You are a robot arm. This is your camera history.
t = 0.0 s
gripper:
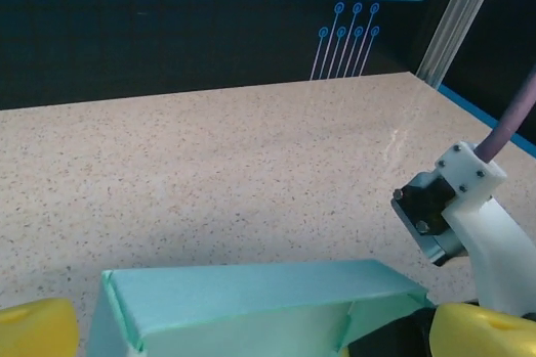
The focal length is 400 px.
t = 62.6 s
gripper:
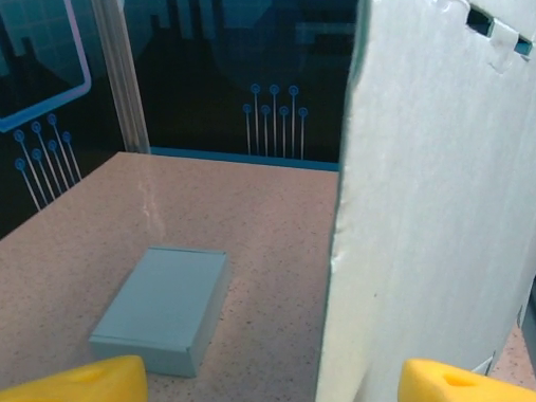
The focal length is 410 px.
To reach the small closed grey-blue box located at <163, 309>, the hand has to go left.
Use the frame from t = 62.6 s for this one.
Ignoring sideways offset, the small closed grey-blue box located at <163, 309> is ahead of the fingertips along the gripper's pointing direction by 27.3 cm.
